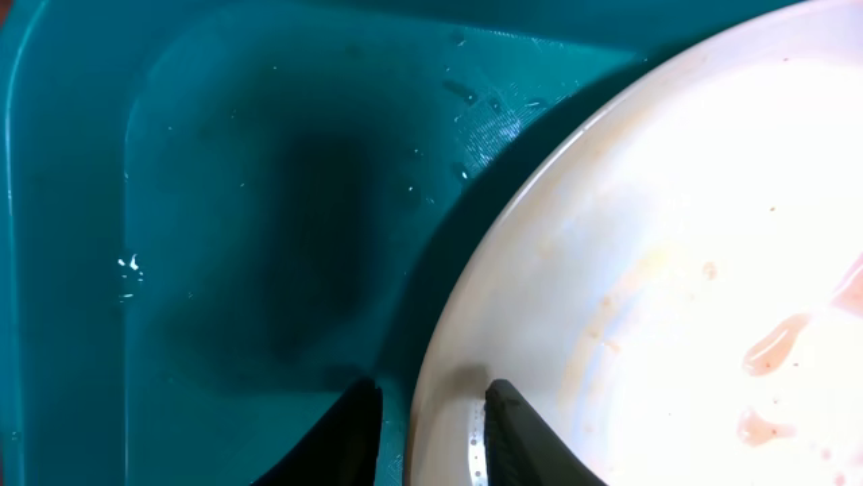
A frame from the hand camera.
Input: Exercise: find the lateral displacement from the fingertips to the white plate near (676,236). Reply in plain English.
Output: In the left-right direction, the white plate near (676,236) is displaced from the claw by 5.8cm right.
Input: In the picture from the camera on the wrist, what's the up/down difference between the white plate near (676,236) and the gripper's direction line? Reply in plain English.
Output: The up/down offset of the white plate near (676,236) from the tool axis, in the end effector's frame, is 2.8cm up.
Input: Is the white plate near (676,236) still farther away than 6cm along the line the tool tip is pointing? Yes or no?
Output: no
